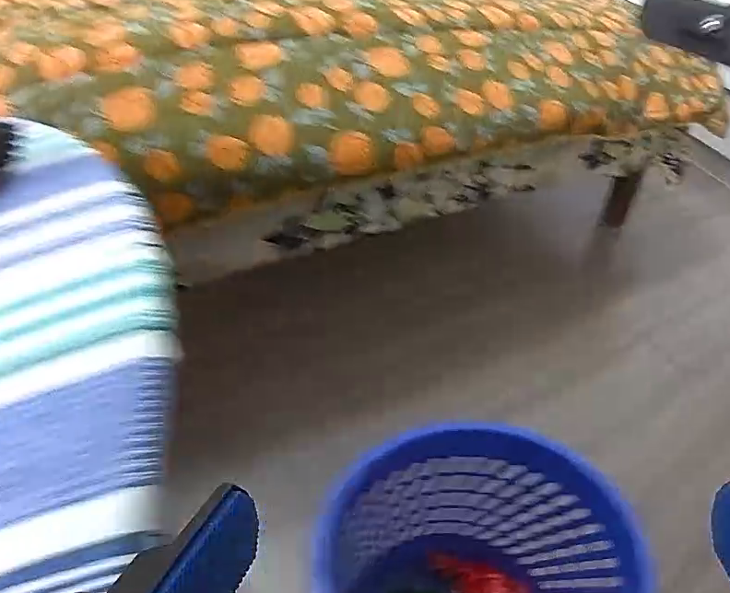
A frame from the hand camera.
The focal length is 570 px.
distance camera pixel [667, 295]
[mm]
1041
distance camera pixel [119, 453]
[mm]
173
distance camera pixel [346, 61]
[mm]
604
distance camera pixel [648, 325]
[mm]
956
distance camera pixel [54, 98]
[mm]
469
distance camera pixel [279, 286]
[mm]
953
